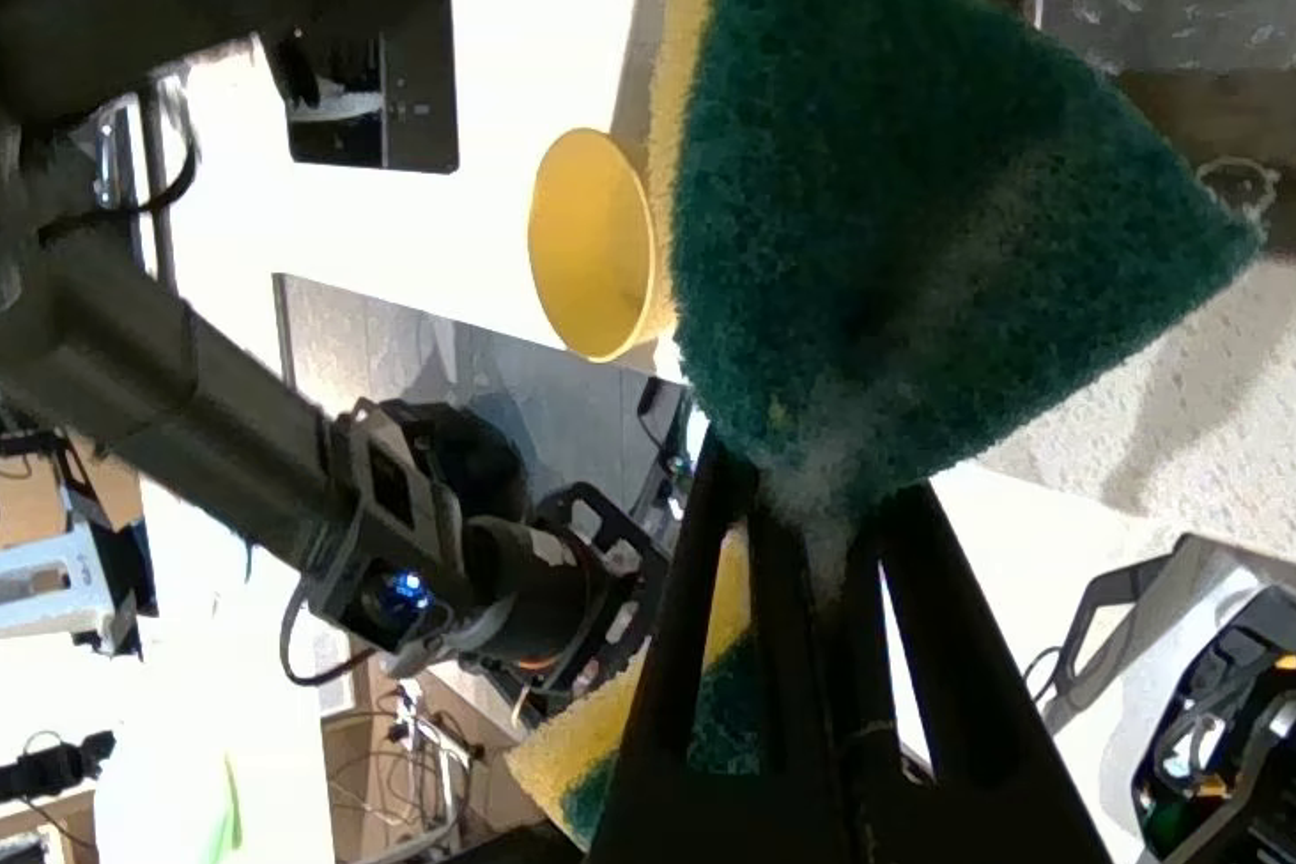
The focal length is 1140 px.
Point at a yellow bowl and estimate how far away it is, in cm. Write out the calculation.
Position in the image: (592, 241)
Endpoints: (565, 134), (620, 355)
Span in pixels = √((620 − 565)² + (355 − 134)²) = 228 px
True span ≈ 11.9 cm
Distance from the camera = focal length × true span / span in pixels = 1140 × 11.9 / 228 = 59.5 cm
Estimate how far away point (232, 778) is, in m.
1.600
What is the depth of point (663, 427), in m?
2.063
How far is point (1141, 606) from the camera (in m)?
1.139
